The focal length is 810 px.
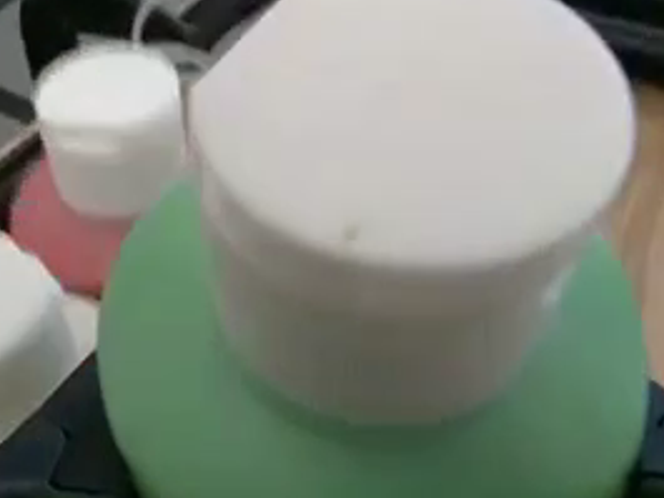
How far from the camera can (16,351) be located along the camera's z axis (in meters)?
0.110

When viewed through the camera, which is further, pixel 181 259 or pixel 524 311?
pixel 181 259

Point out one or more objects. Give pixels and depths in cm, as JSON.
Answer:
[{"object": "green bottle", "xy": [367, 384], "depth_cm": 6.1}, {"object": "white cap", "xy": [412, 171], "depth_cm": 5.1}]

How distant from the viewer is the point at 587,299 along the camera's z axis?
0.079m

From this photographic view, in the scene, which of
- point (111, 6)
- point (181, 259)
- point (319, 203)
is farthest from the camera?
point (111, 6)

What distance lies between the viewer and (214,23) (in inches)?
16.61

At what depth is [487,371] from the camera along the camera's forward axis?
0.063 metres

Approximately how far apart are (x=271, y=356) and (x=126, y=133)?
89mm

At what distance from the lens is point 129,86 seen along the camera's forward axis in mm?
146

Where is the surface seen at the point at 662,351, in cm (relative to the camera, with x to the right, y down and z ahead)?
(12.0, 3.7, 31.2)

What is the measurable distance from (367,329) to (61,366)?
0.080 meters

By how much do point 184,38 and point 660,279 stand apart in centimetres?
24.5

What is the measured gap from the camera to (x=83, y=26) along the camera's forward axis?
41.2 cm

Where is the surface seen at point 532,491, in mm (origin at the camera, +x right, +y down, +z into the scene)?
(16, 20, 68)

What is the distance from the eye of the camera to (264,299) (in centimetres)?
5.7

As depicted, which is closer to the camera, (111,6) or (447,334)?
(447,334)

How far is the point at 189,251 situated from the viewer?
0.254 ft
